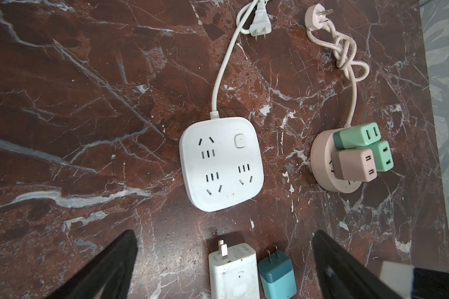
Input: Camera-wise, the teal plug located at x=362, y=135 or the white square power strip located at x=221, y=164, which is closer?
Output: Going with the white square power strip.
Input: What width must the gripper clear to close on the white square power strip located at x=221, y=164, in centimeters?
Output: About 9.9 cm across.
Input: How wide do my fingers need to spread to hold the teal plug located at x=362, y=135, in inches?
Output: Just about 1.1 in.
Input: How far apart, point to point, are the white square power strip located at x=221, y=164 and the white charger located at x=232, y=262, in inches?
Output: It comes to 4.1 in.
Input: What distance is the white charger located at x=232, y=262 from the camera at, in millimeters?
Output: Roughly 200 mm from the viewpoint.
